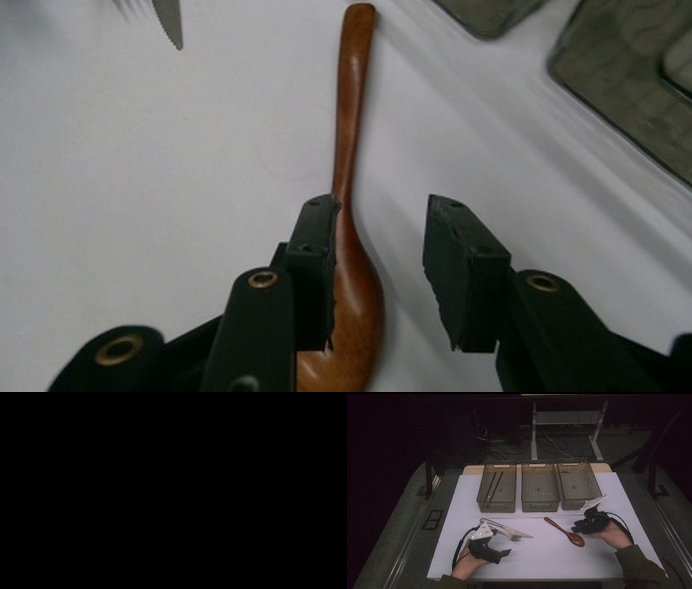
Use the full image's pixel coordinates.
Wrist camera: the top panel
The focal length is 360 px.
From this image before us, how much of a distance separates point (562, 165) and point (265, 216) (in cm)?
12.4

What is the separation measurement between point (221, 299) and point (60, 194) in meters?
0.103

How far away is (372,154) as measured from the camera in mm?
155

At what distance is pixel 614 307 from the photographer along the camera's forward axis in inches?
4.85

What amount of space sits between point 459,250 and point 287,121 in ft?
0.375

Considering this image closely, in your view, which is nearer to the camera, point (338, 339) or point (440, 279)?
point (440, 279)

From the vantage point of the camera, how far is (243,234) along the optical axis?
0.153m

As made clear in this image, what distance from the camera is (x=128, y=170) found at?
0.564ft

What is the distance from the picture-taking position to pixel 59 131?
18.6 cm

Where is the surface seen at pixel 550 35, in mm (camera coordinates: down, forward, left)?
(-73, 159, -93)

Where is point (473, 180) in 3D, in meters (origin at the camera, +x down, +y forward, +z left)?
(-0.006, 0.145, -0.052)

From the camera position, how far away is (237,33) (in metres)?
0.187

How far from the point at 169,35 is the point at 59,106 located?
0.232 feet

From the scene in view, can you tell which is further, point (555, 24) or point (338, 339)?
point (555, 24)

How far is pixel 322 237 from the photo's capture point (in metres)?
0.077

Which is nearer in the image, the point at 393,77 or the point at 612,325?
the point at 612,325

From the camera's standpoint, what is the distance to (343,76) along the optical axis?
16.5 centimetres
